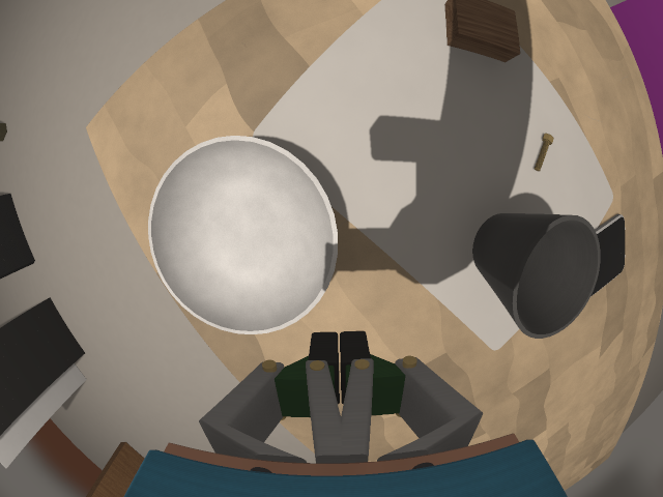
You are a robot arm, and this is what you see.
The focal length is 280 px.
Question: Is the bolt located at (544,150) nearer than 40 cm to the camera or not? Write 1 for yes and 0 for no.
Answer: 1

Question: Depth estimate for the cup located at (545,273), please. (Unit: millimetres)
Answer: 174 mm

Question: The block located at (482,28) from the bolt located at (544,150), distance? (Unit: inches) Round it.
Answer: 4 in

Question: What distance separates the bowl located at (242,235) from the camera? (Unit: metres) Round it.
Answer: 0.20 m

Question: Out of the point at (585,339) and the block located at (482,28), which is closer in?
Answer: the block located at (482,28)

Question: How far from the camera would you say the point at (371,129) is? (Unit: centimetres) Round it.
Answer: 18 cm

